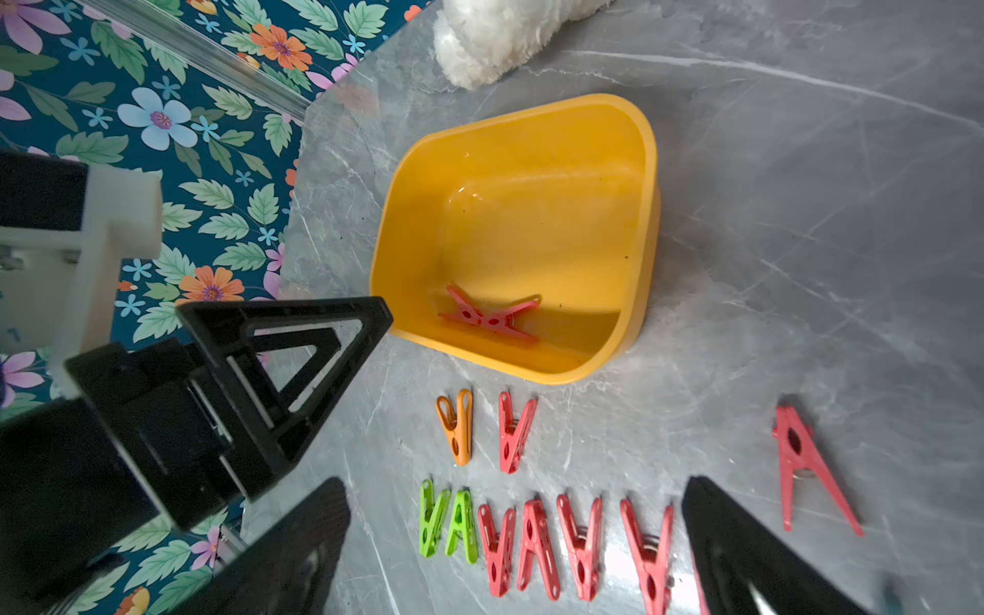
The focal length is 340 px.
[request] If the arm must stay on the far side of the orange pin located at (457,426) from the lone red pin located at (803,464), which side of the orange pin located at (457,426) should it be on, right or left? Answer in JSON.
[reply] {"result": "left"}
[request] Which direction of camera yaw, right or left, would bring the lone red pin located at (803,464) closer to the middle of the image? Answer in JSON.
[reply] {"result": "right"}
